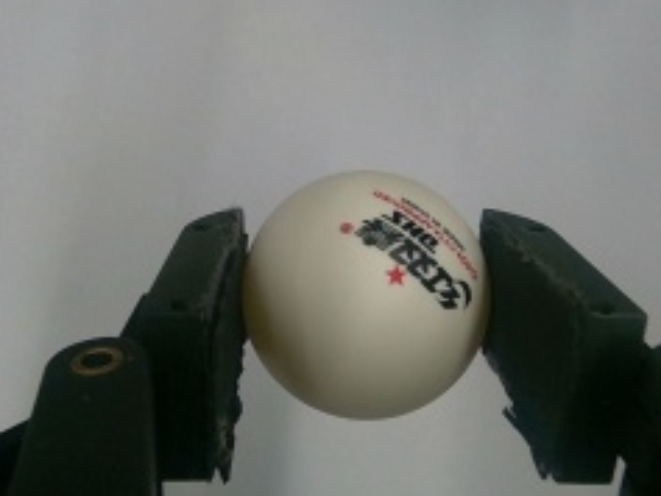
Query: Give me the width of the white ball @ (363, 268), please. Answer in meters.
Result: I'd estimate 0.032m.
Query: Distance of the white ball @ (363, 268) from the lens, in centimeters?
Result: Estimated at 7.1cm.
